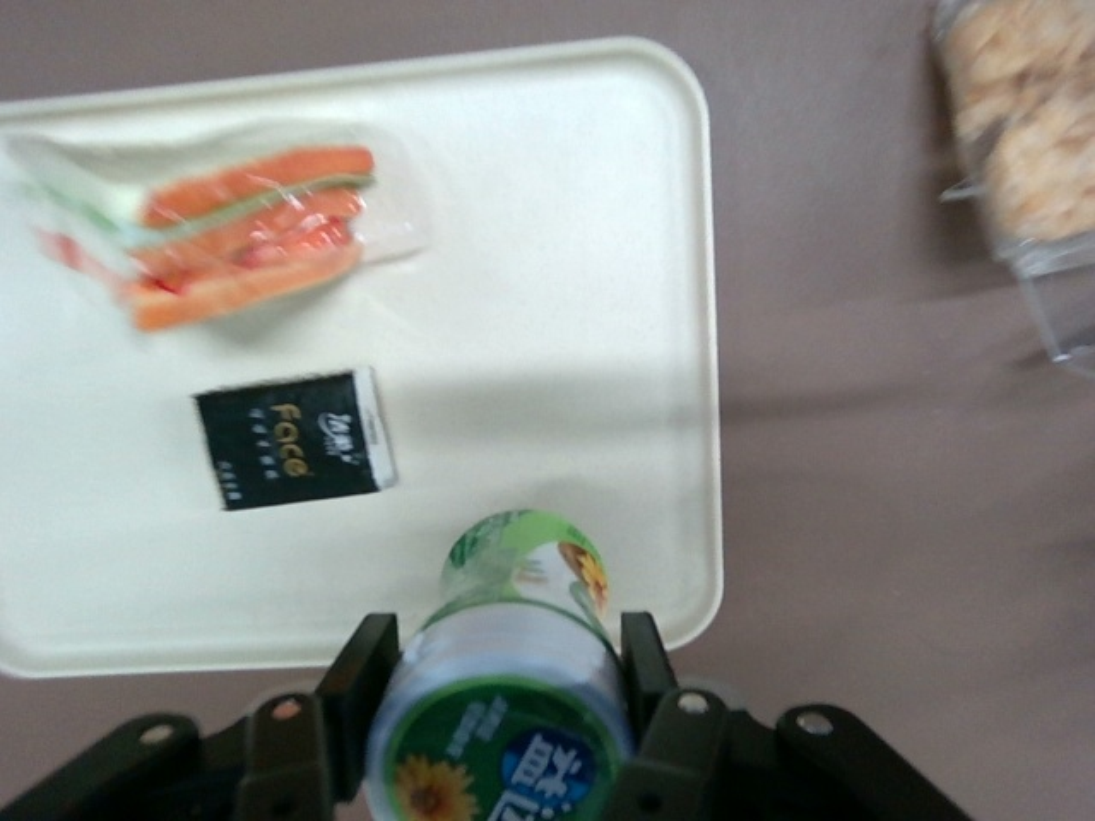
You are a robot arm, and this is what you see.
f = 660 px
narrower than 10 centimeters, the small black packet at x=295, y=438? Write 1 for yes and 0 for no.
1

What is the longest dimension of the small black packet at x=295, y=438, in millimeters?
76 millimeters

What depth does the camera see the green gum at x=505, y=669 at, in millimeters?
119 millimeters

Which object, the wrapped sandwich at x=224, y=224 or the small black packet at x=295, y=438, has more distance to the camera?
The small black packet

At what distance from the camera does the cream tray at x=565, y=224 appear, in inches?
11.2 inches

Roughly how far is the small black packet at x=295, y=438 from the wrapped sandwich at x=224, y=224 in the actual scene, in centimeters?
9.3 centimeters

